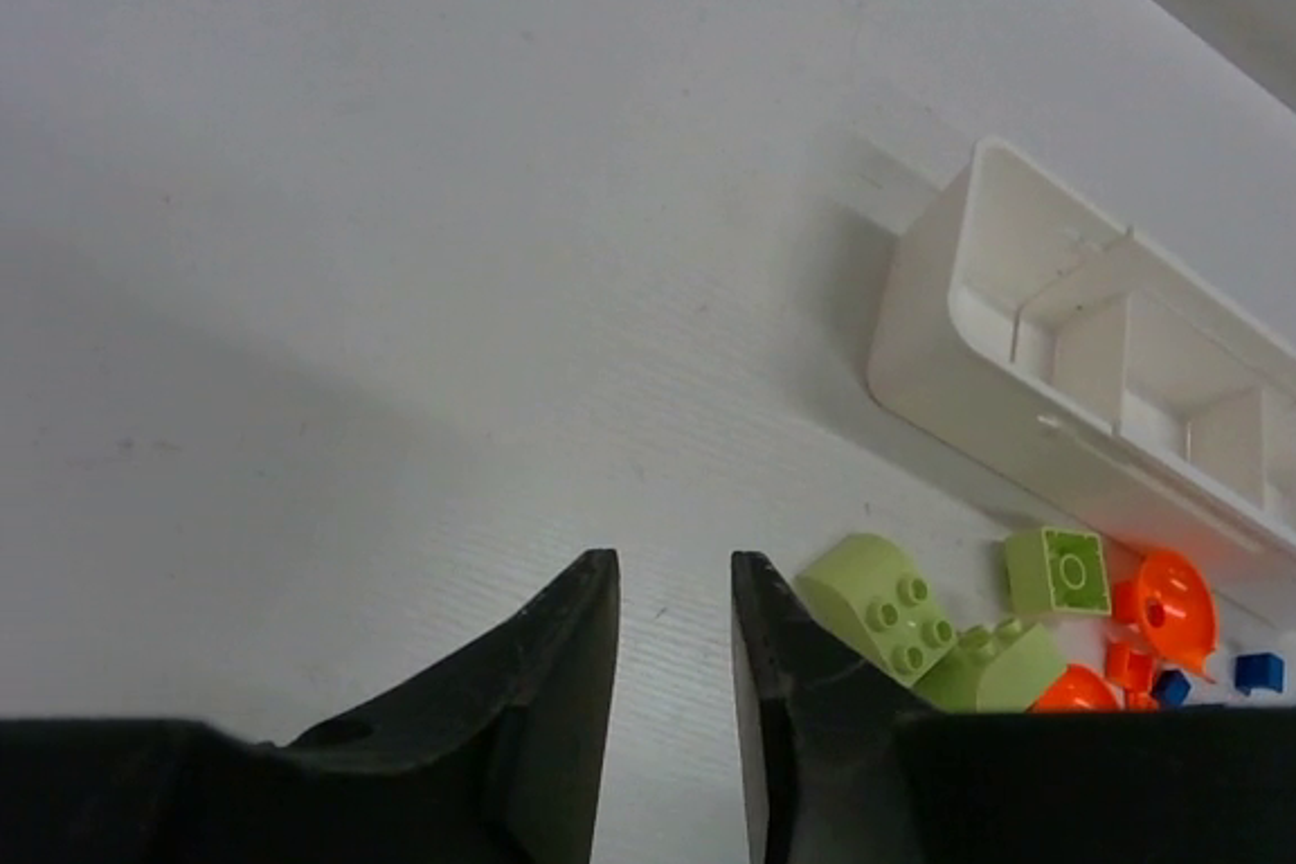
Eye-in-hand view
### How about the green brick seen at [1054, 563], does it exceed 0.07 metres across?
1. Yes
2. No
2

